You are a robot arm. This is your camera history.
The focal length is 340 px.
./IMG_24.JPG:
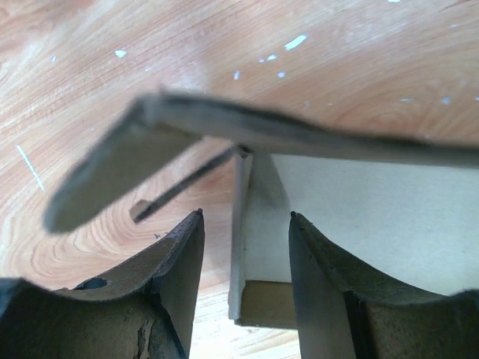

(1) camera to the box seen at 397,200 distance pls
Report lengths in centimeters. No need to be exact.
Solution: 15 centimeters.
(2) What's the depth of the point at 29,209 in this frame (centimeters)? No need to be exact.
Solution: 17 centimeters.
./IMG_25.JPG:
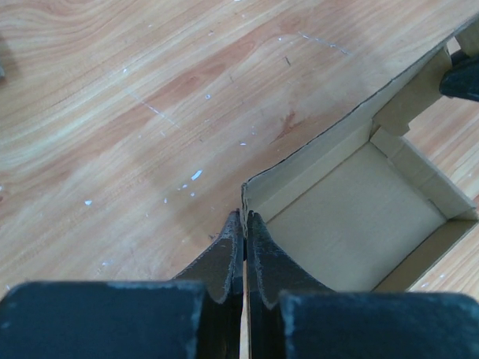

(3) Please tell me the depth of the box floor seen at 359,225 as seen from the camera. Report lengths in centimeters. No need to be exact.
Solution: 23 centimeters.
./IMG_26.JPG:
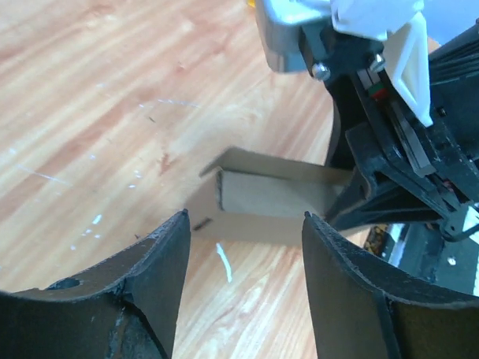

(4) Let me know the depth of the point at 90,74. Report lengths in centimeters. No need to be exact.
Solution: 32 centimeters.
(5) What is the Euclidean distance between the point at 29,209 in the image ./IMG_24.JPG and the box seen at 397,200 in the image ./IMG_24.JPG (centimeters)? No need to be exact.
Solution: 18 centimeters.
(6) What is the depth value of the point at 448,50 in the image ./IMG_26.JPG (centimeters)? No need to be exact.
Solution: 15 centimeters.
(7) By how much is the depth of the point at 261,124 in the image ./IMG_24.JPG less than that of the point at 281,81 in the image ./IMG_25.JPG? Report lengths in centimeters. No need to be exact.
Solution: 10 centimeters.
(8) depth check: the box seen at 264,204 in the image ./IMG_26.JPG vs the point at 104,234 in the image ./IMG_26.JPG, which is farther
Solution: The point at 104,234 in the image ./IMG_26.JPG.
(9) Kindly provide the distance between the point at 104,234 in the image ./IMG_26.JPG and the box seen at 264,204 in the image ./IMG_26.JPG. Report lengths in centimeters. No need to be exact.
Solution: 13 centimeters.
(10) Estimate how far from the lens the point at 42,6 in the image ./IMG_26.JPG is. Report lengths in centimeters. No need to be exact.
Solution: 33 centimeters.
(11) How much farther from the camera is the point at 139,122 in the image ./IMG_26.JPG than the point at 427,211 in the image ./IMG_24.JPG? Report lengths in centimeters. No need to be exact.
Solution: 16 centimeters.
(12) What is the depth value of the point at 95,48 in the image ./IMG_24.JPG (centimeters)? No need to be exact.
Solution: 14 centimeters.
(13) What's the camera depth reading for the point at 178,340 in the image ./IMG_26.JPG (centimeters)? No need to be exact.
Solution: 25 centimeters.
